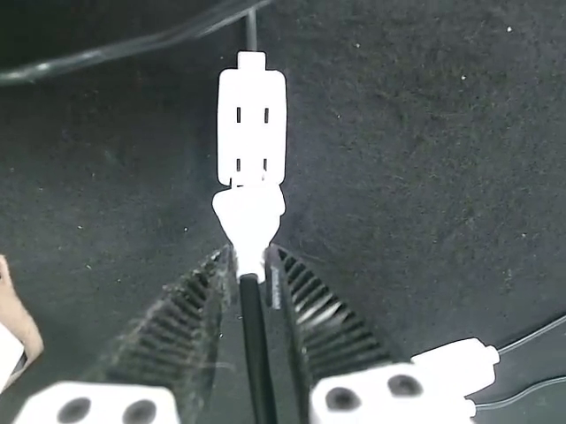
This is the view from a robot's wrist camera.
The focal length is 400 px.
- less depth (the white plug at <249, 213> vs the white outlet at <251, 124>): the white plug
- depth at the point at <192, 222>: 20.5 centimetres
- farthest of the point at <481, 155> and the point at <100, 56>: the point at <481, 155>
